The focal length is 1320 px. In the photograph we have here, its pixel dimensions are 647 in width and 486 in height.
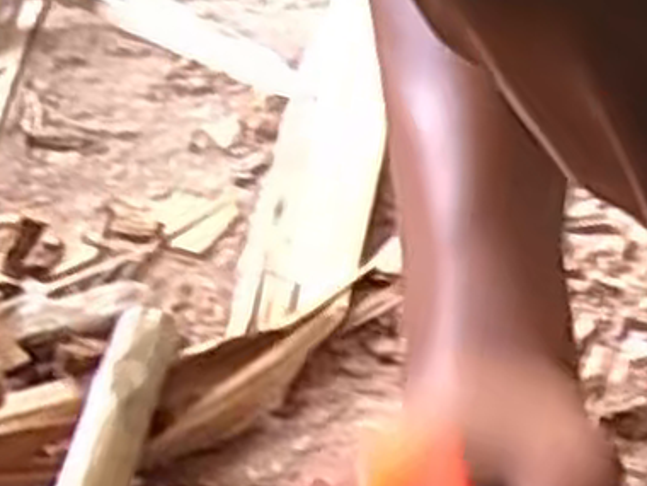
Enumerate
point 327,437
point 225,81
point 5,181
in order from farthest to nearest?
point 225,81, point 5,181, point 327,437

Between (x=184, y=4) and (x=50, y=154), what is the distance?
0.230 meters

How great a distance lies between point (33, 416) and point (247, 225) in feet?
0.665

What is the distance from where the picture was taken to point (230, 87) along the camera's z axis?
897 mm

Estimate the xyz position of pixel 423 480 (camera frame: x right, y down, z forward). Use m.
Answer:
(0.021, 0.049, 0.274)

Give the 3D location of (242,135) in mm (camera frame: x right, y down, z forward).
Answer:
(-52, -69, 849)

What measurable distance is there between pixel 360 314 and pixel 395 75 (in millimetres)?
255

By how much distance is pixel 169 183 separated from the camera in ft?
2.660

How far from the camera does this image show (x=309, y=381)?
64.0 centimetres

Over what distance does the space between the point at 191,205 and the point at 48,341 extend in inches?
6.23

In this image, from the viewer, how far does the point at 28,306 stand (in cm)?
67.7

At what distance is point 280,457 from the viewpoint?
0.601 m

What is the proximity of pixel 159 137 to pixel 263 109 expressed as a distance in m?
0.071

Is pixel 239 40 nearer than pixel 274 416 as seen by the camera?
No

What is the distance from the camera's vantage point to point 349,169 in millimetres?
774

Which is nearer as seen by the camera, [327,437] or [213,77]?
[327,437]

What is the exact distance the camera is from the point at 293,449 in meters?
0.608

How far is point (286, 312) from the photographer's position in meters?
0.690

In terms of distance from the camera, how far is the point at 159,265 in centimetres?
73.5

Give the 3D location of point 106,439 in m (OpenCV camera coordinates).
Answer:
(-0.093, 0.084, 0.556)

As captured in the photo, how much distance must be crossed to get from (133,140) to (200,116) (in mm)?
49

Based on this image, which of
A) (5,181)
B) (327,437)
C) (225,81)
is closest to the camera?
(327,437)

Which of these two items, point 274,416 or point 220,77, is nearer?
point 274,416
